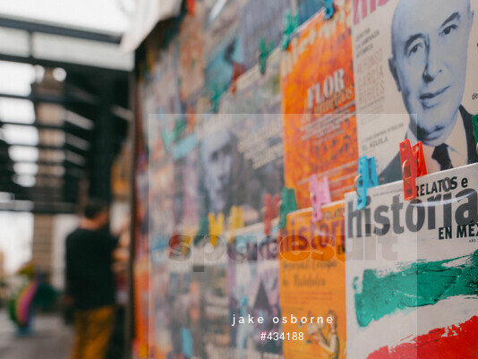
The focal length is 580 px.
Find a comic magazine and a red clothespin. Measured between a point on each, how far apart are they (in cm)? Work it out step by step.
Comic magazine: pixel (431, 315), depth ≈ 54.2 cm
Red clothespin: pixel (411, 167), depth ≈ 55.3 cm
Offset in the image plane ≈ 14.0 cm
Depth offset = 55.3 − 54.2 = 1.1 cm
Straight-line distance = √(offset in the image plane² + depth offset²) = √(14.0² + 1.1²) = 14.0 cm
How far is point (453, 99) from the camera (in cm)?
52.5
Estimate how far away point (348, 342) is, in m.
0.65
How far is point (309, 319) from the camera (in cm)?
72.3
